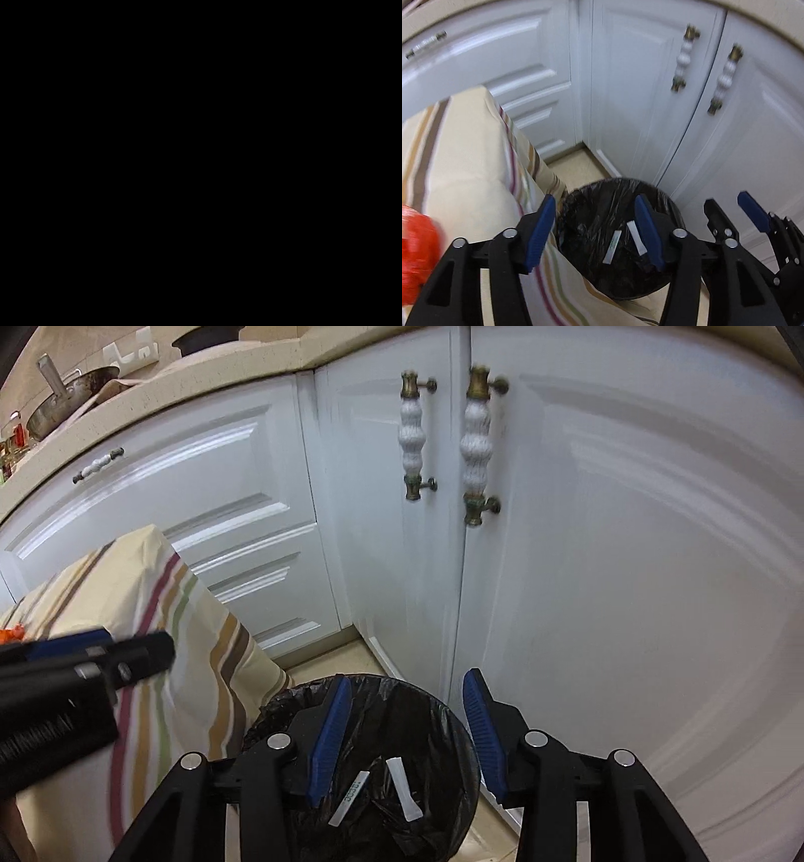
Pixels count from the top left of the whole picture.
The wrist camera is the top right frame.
Taking pixel <501, 197> as the reference, pixel <578, 195> is farther away by 24.4cm.
A straight line from pixel <578, 195> to pixel <555, 61> would be 39.4cm long.
In camera coordinates, pixel <555, 61> has a depth of 47.0cm.
For pixel <500, 235> versus pixel <615, 286>, the deeper object is pixel <615, 286>.
From the viewpoint of this photo, pixel <624, 26> is 30.7cm away.
The range from the camera to pixel <694, 140> is 31.5cm.
